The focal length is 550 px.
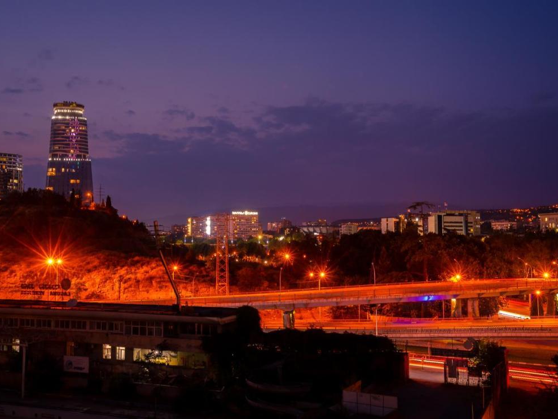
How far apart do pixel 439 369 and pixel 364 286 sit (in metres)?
26.4

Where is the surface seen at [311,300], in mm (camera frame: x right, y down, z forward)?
(3352, 9340, 55961)

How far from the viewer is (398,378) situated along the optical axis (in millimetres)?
35220

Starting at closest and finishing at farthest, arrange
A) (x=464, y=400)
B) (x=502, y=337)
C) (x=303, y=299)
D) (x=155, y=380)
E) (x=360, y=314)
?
(x=464, y=400) < (x=155, y=380) < (x=502, y=337) < (x=303, y=299) < (x=360, y=314)

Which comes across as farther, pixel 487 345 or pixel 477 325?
pixel 477 325

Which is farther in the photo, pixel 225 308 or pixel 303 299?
pixel 303 299

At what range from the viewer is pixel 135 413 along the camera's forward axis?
3257 centimetres

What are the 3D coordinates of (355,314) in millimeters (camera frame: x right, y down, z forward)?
(9923, 13550, 70632)

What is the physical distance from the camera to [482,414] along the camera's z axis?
27.2m

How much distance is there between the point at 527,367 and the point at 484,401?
621 inches

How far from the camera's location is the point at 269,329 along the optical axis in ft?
174

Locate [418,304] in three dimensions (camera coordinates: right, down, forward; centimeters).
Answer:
(1841, 1245, 7178)

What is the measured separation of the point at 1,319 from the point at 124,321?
431 inches

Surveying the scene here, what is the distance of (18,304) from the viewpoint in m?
44.5

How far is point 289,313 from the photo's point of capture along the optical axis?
5599cm

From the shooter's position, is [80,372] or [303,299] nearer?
[80,372]

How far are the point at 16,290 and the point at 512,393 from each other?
63509mm

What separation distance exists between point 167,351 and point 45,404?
815 centimetres

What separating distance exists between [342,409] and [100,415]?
1392 centimetres

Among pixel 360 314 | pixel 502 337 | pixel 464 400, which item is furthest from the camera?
pixel 360 314

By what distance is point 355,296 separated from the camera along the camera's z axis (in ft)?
188

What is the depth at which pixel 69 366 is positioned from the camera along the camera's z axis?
38.8 metres

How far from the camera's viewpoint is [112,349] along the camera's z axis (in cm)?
3958
